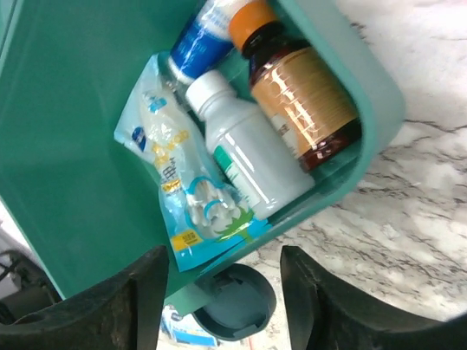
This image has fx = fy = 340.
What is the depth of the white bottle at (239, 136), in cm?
22.0
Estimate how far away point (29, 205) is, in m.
0.237
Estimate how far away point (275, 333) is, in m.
0.299
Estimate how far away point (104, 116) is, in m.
0.267
